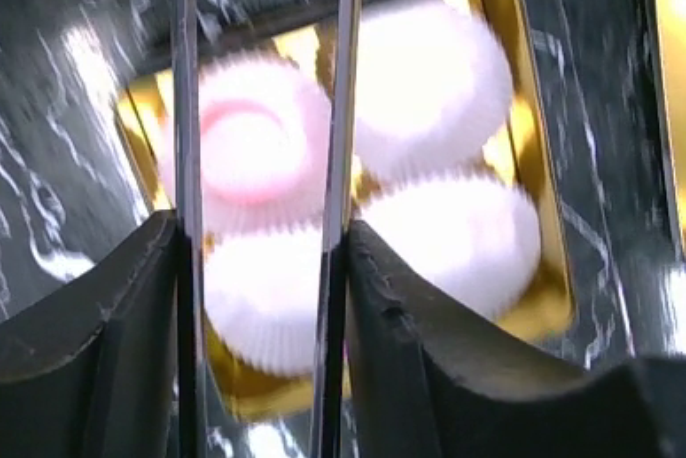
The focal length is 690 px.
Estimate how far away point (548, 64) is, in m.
0.336
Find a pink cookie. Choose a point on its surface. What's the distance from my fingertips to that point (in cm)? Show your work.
Where the fingertips would meet: pixel (264, 227), depth: about 14.9 cm
Pink cookie: pixel (265, 114), depth: about 31.5 cm
Ahead = object depth - fingertip depth = 31.5 - 14.9 = 16.6 cm
Right of the fingertips: about -0.2 cm
Down from the fingertips: about -3.0 cm
Straight-line distance = sqrt(ahead^2 + right^2 + down^2) = sqrt(16.6^2 + (-0.2)^2 + (-3.0)^2) = 16.9 cm
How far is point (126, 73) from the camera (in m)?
0.324
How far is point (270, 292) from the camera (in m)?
0.355
